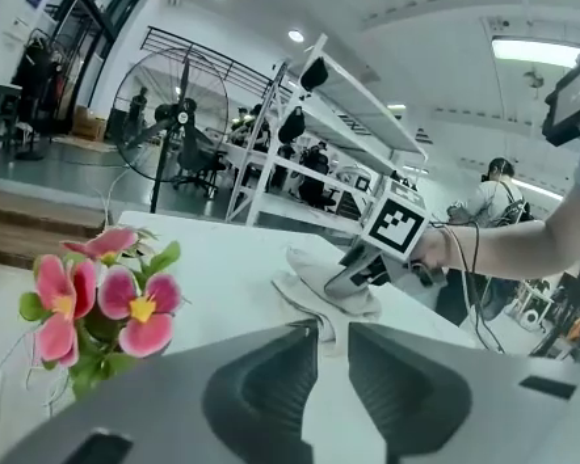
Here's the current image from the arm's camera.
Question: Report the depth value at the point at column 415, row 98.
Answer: 228.7 centimeters.

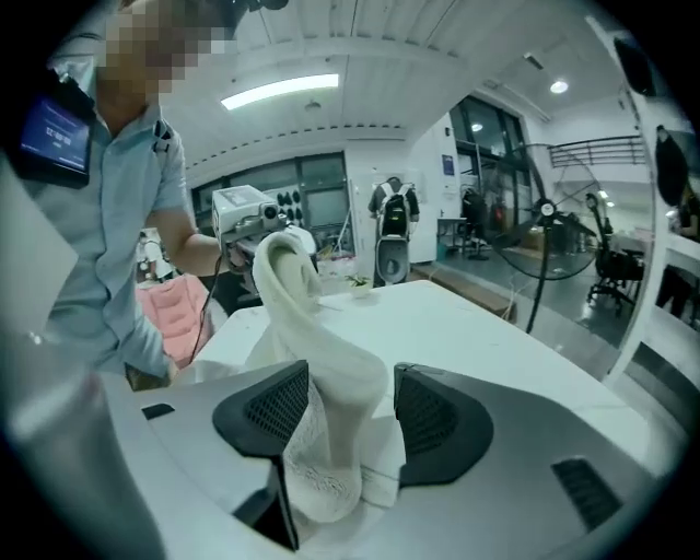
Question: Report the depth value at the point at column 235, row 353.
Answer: 29.6 centimeters.

